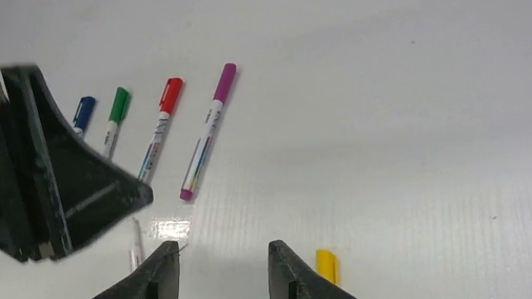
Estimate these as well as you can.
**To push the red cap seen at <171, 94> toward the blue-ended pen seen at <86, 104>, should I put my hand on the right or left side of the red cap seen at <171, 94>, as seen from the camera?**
Right.

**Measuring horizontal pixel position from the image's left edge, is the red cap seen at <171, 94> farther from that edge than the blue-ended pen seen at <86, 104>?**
Yes.

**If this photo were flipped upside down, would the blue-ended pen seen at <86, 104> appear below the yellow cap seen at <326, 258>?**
Yes.

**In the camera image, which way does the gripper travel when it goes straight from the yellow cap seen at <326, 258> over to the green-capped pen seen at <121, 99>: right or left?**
Left.

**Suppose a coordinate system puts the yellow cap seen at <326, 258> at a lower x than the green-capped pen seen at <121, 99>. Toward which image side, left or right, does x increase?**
Left.

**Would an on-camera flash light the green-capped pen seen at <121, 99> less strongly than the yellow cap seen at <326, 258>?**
Yes.

